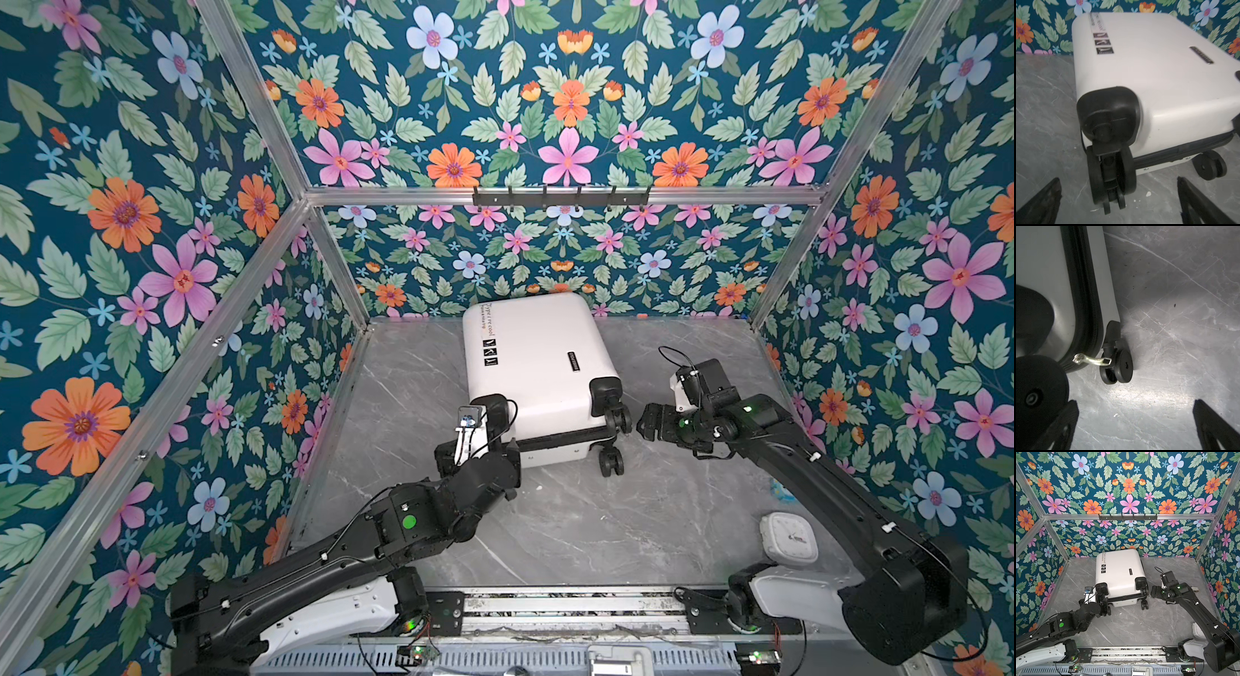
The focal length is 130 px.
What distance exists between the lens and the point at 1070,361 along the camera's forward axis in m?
0.147

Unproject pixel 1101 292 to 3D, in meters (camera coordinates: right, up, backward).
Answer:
(-0.034, 0.056, -0.165)

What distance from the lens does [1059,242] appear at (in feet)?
0.403

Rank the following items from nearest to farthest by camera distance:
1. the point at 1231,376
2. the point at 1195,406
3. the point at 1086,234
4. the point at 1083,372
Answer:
the point at 1195,406, the point at 1086,234, the point at 1231,376, the point at 1083,372

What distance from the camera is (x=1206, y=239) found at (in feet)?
0.647

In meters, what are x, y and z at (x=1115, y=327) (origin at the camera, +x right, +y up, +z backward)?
(-0.019, 0.017, -0.206)

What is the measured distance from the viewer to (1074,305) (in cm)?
13.3

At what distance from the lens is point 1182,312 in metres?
0.219

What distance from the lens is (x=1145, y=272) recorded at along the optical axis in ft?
0.775

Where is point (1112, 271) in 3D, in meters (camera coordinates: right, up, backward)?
(-0.030, 0.131, -0.260)

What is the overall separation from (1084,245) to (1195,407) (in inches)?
7.36

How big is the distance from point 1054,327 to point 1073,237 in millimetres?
96

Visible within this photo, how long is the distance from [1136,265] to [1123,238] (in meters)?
0.061

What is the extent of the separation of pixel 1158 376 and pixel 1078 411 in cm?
17.5

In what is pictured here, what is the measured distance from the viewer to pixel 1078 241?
0.140 m

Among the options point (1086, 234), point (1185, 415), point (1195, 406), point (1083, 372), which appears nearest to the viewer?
point (1195, 406)

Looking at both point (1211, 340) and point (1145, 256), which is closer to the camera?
point (1211, 340)

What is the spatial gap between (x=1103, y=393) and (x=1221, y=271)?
0.314m

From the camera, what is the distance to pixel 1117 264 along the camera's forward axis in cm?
25.5

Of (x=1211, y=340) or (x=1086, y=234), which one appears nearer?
(x=1086, y=234)

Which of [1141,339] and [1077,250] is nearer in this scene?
[1077,250]

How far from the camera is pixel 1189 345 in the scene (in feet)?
0.716

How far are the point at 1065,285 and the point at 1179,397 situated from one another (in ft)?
0.795
